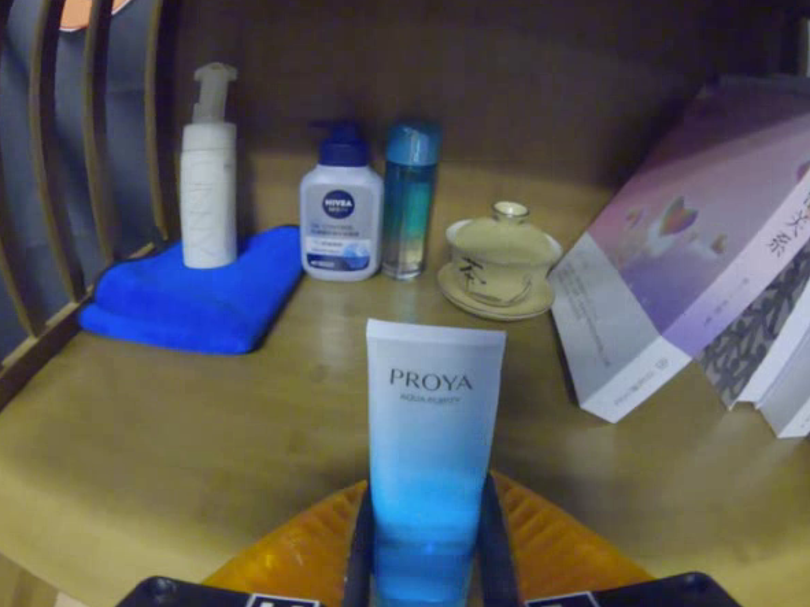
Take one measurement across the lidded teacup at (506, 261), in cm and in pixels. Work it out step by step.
Actual span ≈ 6.7 cm
Edge pixels: (450, 251), (550, 269)
Span in the image = √((550 - 450)² + (269 - 251)²) = 102 px
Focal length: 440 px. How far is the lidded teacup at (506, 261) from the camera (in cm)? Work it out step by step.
Depth = focal length · actual span / span in the image = 440 · 6.7 / 102 = 28.9 cm
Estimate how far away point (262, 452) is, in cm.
18.7
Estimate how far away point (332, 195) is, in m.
0.293
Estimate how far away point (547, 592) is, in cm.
6.8
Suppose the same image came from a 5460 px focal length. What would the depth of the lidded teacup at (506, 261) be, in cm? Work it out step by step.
Depth = focal length · actual span / span in the image = 5460 · 6.7 / 102 = 358.6 cm
